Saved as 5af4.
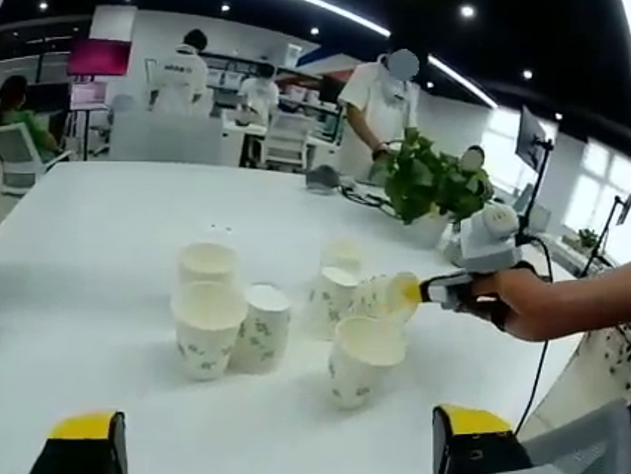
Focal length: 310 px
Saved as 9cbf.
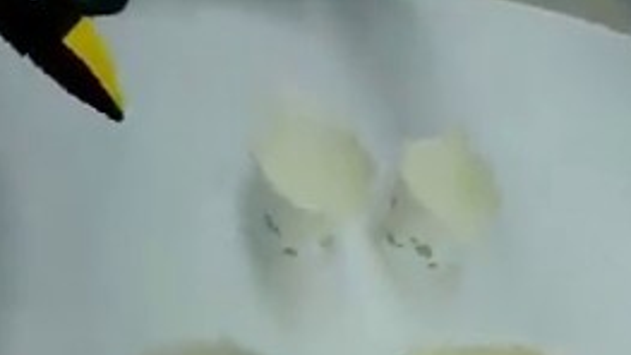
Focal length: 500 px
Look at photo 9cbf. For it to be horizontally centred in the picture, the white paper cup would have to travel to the left.
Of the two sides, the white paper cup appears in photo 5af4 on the left.
